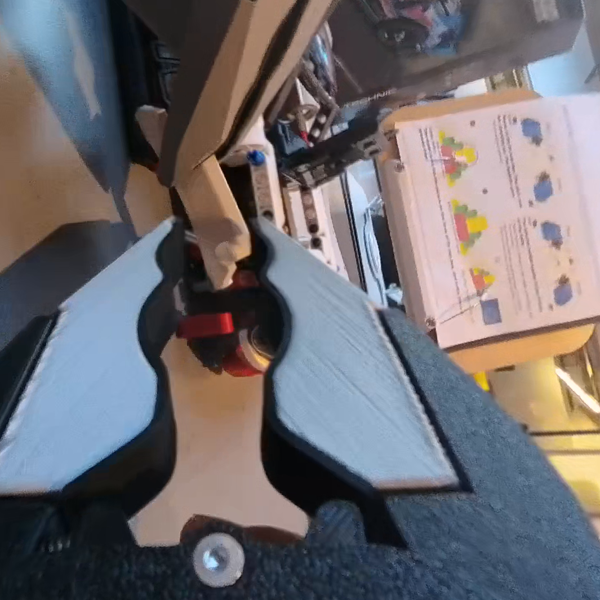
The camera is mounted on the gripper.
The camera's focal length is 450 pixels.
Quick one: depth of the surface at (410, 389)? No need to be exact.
From the lens, the surface at (410, 389) is about 8 centimetres away.
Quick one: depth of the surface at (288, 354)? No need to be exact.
From the lens, the surface at (288, 354) is about 9 centimetres away.
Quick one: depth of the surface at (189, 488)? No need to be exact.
From the lens, the surface at (189, 488) is about 18 centimetres away.
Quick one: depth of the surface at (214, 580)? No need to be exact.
From the lens, the surface at (214, 580) is about 5 centimetres away.
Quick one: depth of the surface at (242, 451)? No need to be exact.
From the lens, the surface at (242, 451) is about 23 centimetres away.
